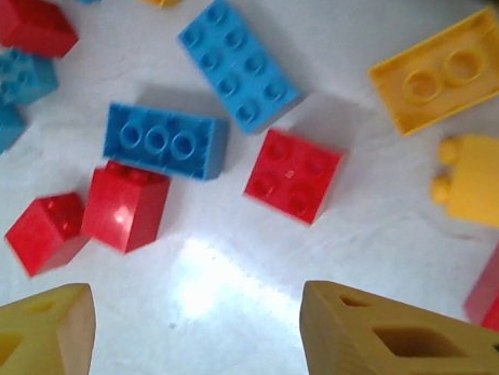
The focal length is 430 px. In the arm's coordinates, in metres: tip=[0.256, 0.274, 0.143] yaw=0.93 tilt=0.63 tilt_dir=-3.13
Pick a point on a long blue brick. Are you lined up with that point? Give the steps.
Long blue brick: pixel (255, 91)
Where the gripper would land if lowered vertically: (302, 222)
Offset right in the image ~ -0.016 m
Offset up in the image ~ 0.064 m
Image right, in the arm's axes = (cos(yaw), sin(yaw)) = (cos(0.93), sin(0.93)) = (0.598, 0.802)
Image up, in the arm's axes = (-sin(yaw), cos(yaw)) = (-0.802, 0.598)
Move = offset right * image right + offset up * image up = -0.016 * (0.598, 0.802) + 0.064 * (-0.802, 0.598) = (-0.061, 0.025) m
New position = tip + move = (0.256, 0.274) + (-0.061, 0.025) = (0.195, 0.299) m
Distance to move = sqrt((-0.061)**2 + 0.025**2) = 0.066 m
Lined up (within 0.02 m)? 0.066 >= 0.02, so no
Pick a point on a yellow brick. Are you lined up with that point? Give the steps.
Yellow brick: pixel (490, 183)
Where the gripper would land if lowered vertically: (302, 222)
Offset right in the image ~ 0.073 m
Offset up in the image ~ 0.022 m
Image right, in the arm's axes = (cos(yaw), sin(yaw)) = (cos(0.93), sin(0.93)) = (0.598, 0.802)
Image up, in the arm's axes = (-sin(yaw), cos(yaw)) = (-0.802, 0.598)
Move = offset right * image right + offset up * image up = 0.073 * (0.598, 0.802) + 0.022 * (-0.802, 0.598) = (0.026, 0.072) m
New position = tip + move = (0.256, 0.274) + (0.026, 0.072) = (0.282, 0.346) m
Distance to move = sqrt(0.026**2 + 0.072**2) = 0.077 m
Lined up (within 0.02 m)? 0.077 >= 0.02, so no
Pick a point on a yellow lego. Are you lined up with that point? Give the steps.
Yellow lego: pixel (471, 63)
Where the gripper would land if lowered vertically: (302, 222)
Offset right in the image ~ 0.071 m
Offset up in the image ~ 0.068 m
Image right, in the arm's axes = (cos(yaw), sin(yaw)) = (cos(0.93), sin(0.93)) = (0.598, 0.802)
Image up, in the arm's axes = (-sin(yaw), cos(yaw)) = (-0.802, 0.598)
Move = offset right * image right + offset up * image up = 0.071 * (0.598, 0.802) + 0.068 * (-0.802, 0.598) = (-0.012, 0.098) m
New position = tip + move = (0.256, 0.274) + (-0.012, 0.098) = (0.244, 0.372) m
Distance to move = sqrt((-0.012)**2 + 0.098**2) = 0.099 m
Lined up (within 0.02 m)? 0.099 >= 0.02, so no
